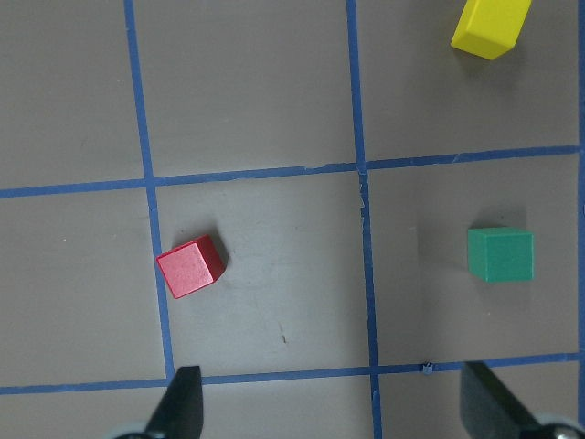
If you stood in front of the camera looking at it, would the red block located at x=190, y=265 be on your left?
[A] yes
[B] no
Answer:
B
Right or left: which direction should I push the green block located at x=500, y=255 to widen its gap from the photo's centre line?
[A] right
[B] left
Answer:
A
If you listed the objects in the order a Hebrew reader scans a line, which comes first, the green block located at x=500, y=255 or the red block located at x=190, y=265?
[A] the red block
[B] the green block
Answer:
B
